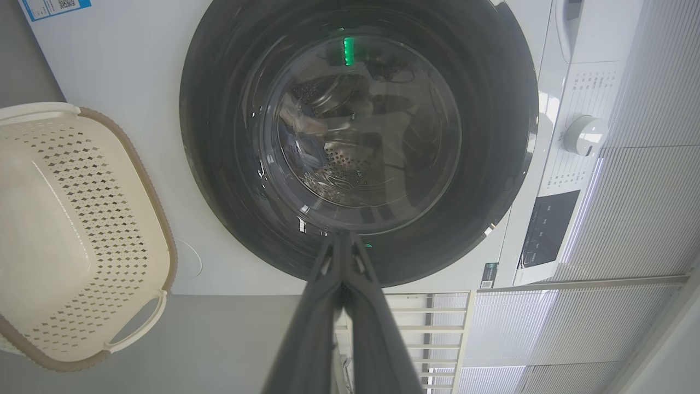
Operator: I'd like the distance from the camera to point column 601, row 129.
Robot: 330 mm
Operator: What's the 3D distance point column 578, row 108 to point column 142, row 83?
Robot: 575 mm
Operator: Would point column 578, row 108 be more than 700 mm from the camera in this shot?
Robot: no
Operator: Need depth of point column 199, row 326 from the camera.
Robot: 645 mm
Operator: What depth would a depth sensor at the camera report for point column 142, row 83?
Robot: 348 mm
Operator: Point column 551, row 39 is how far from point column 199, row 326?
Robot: 862 mm
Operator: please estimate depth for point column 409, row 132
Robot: 387 mm
